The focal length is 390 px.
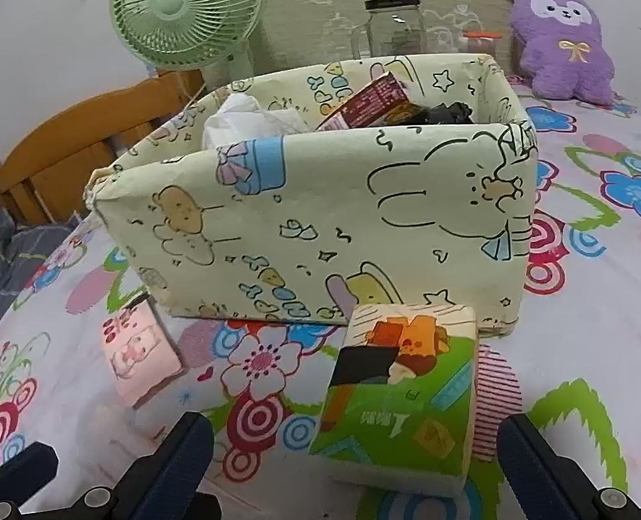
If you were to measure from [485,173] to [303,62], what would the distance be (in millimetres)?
603

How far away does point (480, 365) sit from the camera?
15.0cm

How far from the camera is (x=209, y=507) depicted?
96 millimetres

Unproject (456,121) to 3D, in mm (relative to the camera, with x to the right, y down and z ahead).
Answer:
(78, -84, 207)

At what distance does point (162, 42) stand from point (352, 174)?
0.439 metres

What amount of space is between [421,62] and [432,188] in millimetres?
149

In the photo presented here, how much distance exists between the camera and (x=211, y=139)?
0.639ft

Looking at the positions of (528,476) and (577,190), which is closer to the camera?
(528,476)

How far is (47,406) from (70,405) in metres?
0.027

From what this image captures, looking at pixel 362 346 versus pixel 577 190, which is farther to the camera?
pixel 577 190

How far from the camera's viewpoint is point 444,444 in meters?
0.105

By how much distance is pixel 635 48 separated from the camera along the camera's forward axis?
40.7 cm

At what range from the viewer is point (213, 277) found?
17.9 cm

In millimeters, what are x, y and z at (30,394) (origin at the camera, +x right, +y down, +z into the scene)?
(-211, 85, 204)

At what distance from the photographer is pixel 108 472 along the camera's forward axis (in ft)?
0.485

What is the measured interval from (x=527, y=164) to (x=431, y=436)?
9.1 centimetres

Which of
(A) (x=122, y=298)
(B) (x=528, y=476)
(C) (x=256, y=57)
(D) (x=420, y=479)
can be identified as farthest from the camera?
(C) (x=256, y=57)

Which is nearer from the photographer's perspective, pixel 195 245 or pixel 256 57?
pixel 195 245

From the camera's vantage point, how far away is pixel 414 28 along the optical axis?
16.31 inches

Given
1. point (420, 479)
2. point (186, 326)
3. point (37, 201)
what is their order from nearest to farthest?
point (420, 479), point (186, 326), point (37, 201)

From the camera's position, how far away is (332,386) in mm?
133

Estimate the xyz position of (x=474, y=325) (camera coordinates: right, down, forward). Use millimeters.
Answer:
(59, 24, 139)

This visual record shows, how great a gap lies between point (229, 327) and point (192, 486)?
0.394ft
